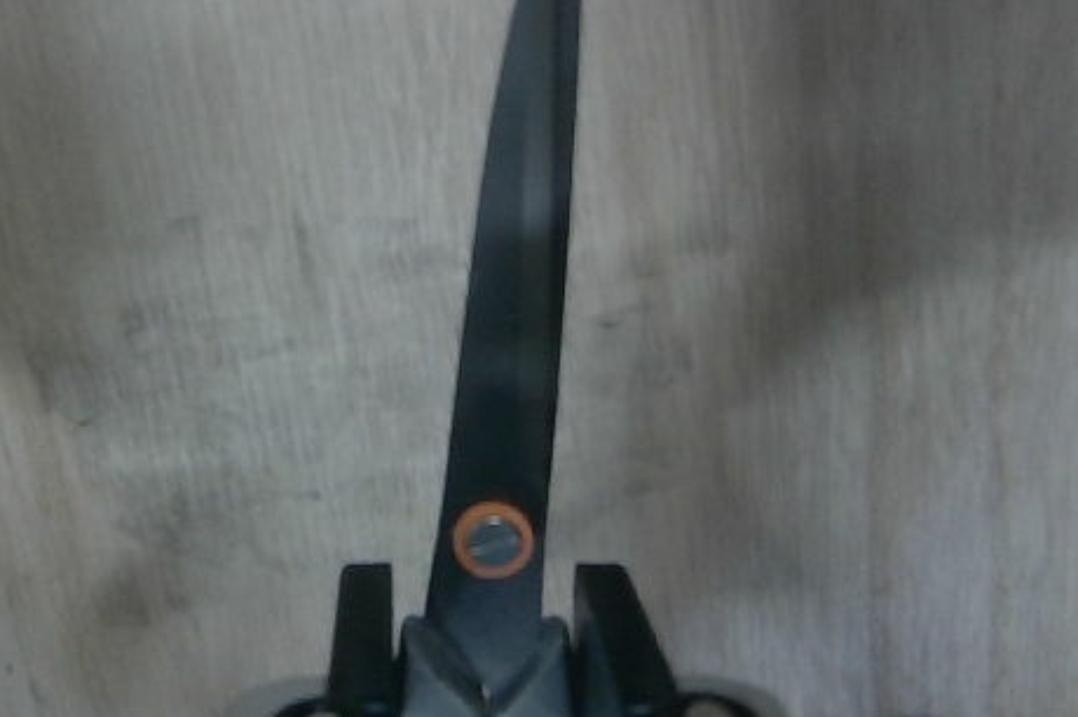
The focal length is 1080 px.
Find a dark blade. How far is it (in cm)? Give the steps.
Location: (514, 310)
Edges: (470, 285), (564, 292)
Size in the image = √((564 − 470)² + (292 − 285)²) = 94 px
Real size ≈ 1.2 cm
Distance = focal length × real size / size in the image = 1080 × 1.2 / 94 = 13.8 cm
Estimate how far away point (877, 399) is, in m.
0.190
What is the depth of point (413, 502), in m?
0.195
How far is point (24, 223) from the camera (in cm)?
18.3
